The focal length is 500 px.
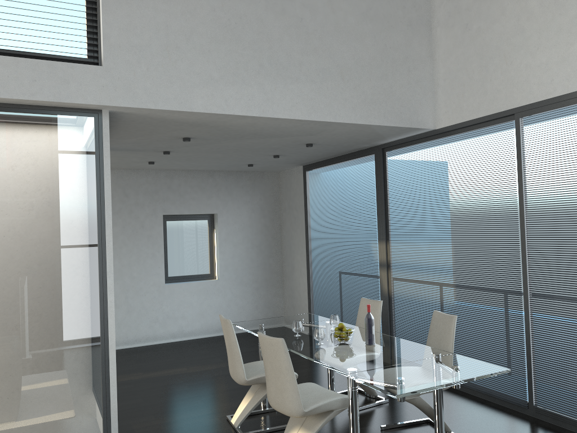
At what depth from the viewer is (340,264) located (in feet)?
23.2

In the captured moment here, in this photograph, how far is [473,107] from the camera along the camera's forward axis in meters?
4.84

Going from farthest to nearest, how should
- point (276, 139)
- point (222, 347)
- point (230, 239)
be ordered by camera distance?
point (230, 239)
point (222, 347)
point (276, 139)

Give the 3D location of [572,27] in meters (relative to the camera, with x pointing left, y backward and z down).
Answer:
(-2.24, -3.94, -1.49)

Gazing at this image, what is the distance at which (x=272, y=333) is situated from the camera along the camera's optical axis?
4657 mm

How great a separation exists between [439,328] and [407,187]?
2.07m

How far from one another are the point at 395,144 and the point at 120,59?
3.30 m

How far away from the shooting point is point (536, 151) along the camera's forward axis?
13.9 feet

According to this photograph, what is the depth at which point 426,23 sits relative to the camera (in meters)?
5.30

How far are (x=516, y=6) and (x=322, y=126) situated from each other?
78.3 inches

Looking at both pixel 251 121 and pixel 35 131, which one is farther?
pixel 251 121

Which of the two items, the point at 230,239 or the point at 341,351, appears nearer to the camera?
the point at 341,351

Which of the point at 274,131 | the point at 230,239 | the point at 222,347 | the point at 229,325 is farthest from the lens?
the point at 230,239

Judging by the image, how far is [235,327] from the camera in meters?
8.32

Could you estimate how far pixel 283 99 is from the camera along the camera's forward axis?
14.8 feet

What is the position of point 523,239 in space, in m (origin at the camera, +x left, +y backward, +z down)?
(-2.06, -4.38, 0.20)

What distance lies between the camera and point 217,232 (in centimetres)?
830

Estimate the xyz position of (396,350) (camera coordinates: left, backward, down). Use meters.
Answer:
(-0.83, -3.84, 1.03)

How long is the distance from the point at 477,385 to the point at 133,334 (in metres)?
5.00

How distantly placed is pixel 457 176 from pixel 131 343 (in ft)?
17.5

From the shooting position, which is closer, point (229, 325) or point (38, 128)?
point (38, 128)

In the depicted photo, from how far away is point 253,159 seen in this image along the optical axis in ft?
23.1

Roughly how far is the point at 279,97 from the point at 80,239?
2.07 m
